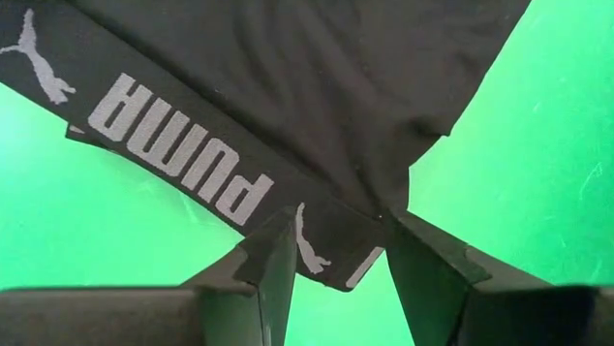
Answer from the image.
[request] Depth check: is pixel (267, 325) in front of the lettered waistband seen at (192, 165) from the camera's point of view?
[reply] Yes
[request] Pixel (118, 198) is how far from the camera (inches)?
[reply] Pixel (118, 198) sits about 6.0 in away.
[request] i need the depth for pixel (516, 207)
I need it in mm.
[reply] Depth: 168 mm.
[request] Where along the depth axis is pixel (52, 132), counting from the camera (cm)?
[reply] Close to 14.6 cm.
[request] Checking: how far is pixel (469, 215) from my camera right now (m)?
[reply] Maybe 0.167 m.
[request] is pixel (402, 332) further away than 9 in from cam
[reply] No
